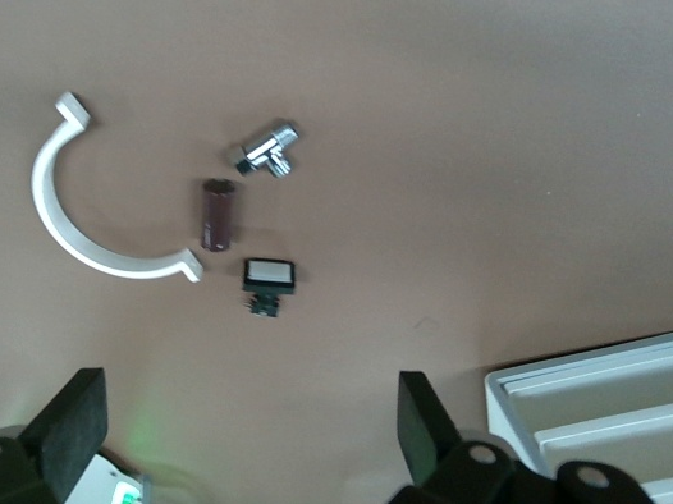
### If the aim is to nudge the white curved clamp so it ends up nearer the metal valve, should the gripper contact the white curved clamp on its right or left side from the camera's perspective?
left

### Compared with the left side of the image, does the right side show more or less of the brown cylinder at pixel [218, 215]?
less

### Would a person facing the camera see the metal valve to the left of the white curved clamp?
yes

